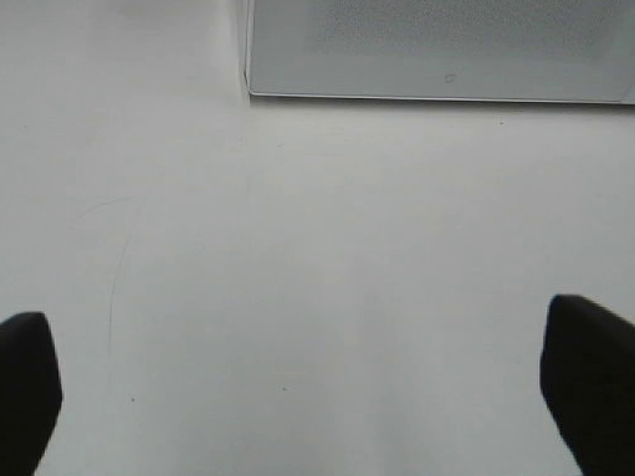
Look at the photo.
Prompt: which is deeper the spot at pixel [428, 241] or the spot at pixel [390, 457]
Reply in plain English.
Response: The spot at pixel [428, 241] is the farther one.

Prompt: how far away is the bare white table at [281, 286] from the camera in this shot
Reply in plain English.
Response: Maybe 41.3 cm.

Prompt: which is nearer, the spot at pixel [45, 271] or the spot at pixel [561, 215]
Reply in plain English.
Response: The nearer one is the spot at pixel [45, 271].

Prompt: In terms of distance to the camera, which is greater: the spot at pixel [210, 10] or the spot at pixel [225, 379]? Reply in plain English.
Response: The spot at pixel [210, 10] sits farther back.

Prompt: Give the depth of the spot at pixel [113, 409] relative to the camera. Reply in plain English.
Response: The depth is 34.8 cm.

